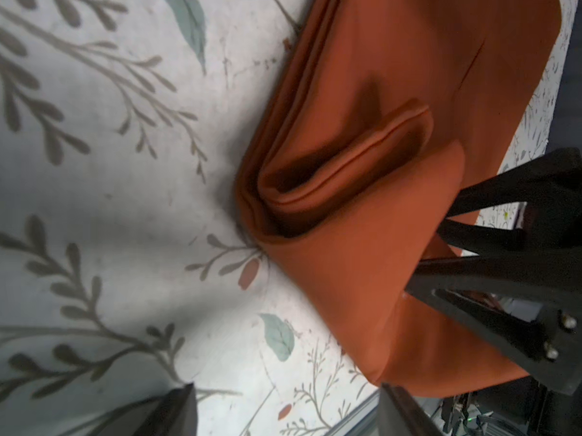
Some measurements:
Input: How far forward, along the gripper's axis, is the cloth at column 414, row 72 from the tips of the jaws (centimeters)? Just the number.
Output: 10.7
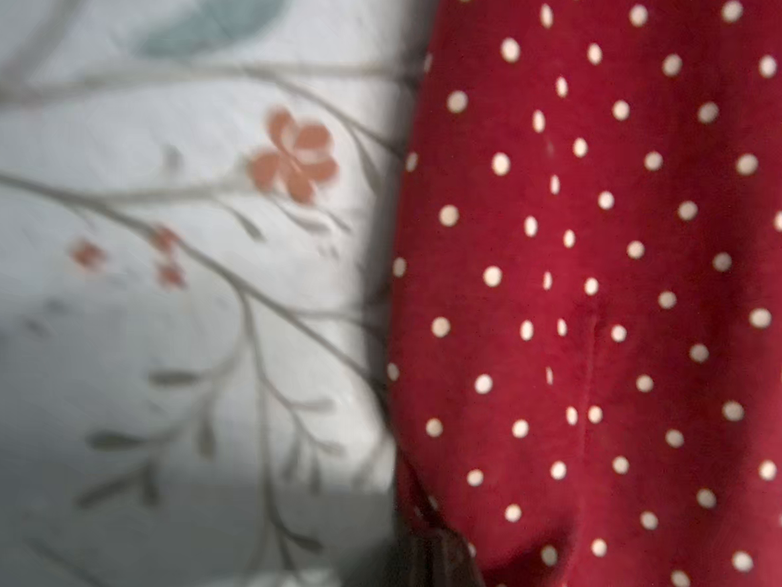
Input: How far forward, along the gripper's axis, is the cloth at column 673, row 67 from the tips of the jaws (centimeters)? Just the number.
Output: 5.6
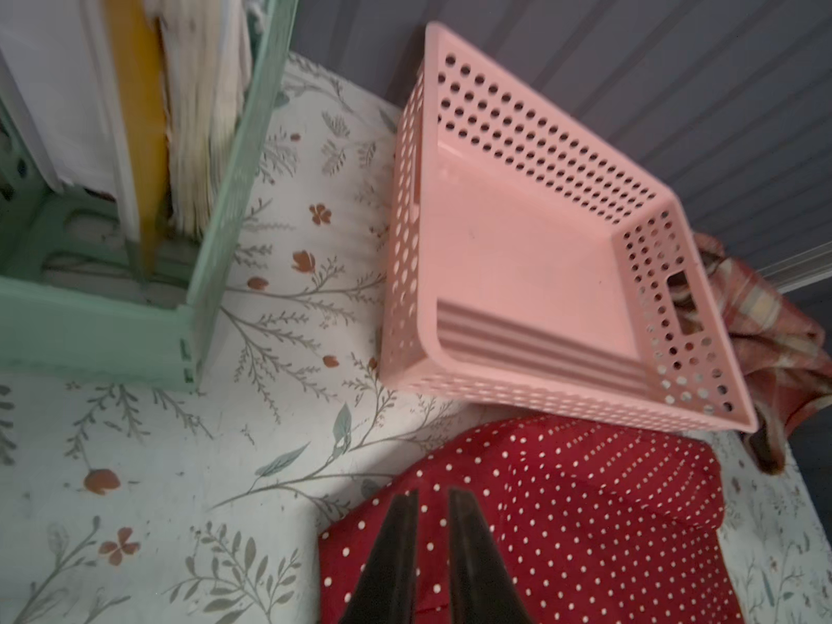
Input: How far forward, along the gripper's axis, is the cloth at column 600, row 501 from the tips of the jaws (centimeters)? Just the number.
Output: 11.6
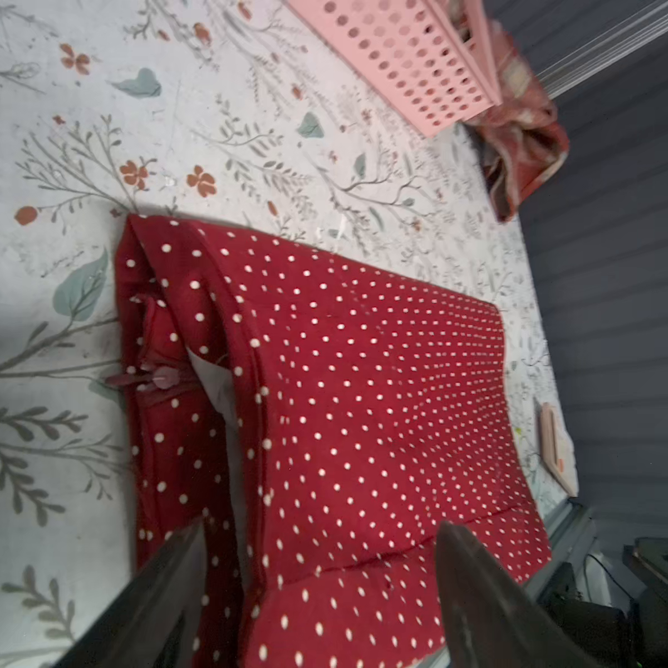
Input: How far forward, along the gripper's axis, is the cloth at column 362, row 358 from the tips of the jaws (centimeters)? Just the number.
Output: 14.6
